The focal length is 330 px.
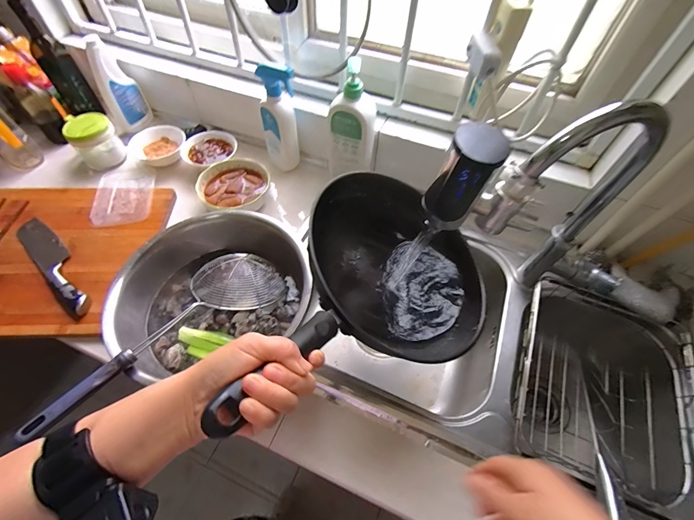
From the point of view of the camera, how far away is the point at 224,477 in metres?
1.087

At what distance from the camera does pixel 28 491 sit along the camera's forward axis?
0.217 meters

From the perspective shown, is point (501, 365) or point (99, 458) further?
point (501, 365)

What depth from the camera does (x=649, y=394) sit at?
1.793 feet

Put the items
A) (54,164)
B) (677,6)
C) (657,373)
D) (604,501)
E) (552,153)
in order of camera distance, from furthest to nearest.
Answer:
(54,164) > (657,373) > (677,6) > (604,501) > (552,153)

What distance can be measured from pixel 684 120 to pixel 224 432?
0.694 m

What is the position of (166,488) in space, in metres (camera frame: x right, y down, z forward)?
(-0.599, 0.759, 1.082)

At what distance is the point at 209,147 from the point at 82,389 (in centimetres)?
59.1

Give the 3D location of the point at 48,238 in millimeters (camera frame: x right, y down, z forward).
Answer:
(-594, -42, 648)

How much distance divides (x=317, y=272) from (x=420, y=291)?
0.743ft

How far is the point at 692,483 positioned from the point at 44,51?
151.1 centimetres

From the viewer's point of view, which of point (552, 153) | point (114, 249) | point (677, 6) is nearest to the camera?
point (552, 153)

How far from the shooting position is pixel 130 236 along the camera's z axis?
2.166ft

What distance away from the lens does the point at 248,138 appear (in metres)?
0.896

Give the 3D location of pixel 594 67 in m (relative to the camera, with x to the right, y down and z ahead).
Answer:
(0.433, -0.336, 0.568)

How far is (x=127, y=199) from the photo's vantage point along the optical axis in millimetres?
719

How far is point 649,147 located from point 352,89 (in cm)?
44.0

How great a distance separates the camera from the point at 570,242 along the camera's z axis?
0.531 meters

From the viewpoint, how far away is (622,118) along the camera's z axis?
32.8cm

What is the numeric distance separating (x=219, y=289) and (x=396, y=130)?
48.7 centimetres

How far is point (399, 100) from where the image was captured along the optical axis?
2.273ft

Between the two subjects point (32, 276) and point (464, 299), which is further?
point (32, 276)

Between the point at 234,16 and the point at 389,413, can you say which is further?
the point at 234,16
